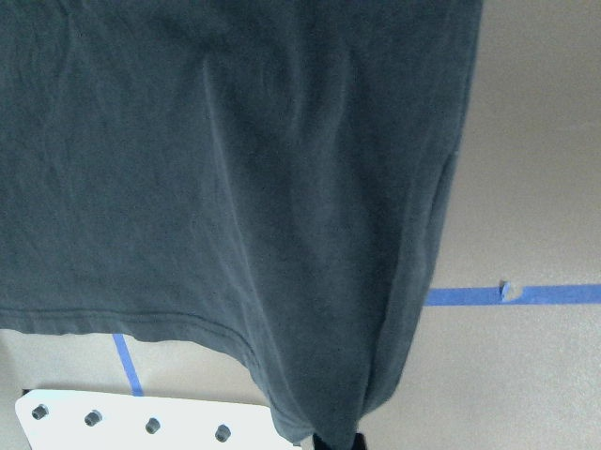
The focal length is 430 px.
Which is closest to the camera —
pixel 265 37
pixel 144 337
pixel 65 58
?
pixel 265 37

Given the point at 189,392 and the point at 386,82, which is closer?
the point at 386,82

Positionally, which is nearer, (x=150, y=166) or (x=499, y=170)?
(x=499, y=170)

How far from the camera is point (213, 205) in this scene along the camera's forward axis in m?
0.255

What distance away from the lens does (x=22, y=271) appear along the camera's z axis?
331 mm

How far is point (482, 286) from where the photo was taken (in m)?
0.221

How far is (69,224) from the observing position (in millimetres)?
300

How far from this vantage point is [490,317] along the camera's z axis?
0.225 meters

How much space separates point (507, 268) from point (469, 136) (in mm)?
68

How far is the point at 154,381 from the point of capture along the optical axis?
32.6 cm

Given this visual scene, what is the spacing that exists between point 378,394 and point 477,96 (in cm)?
15.3

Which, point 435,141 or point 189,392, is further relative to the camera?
point 189,392

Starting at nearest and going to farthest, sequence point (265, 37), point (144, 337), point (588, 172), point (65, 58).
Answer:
1. point (588, 172)
2. point (265, 37)
3. point (65, 58)
4. point (144, 337)

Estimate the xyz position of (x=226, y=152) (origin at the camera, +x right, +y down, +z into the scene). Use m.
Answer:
(-0.039, -0.037, 0.227)

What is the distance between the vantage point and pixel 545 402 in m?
0.229

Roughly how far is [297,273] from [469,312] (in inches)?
3.64

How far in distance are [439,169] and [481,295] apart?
0.070 metres

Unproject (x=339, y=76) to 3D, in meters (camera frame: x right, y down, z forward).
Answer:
(0.018, -0.071, 0.209)

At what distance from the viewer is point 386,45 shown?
0.664ft

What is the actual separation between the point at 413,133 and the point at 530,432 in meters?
0.176

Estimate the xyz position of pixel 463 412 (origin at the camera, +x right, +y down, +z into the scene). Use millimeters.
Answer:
(92, 108, 247)

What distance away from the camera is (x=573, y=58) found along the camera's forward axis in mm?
179

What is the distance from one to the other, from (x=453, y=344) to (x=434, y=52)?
15.1 centimetres
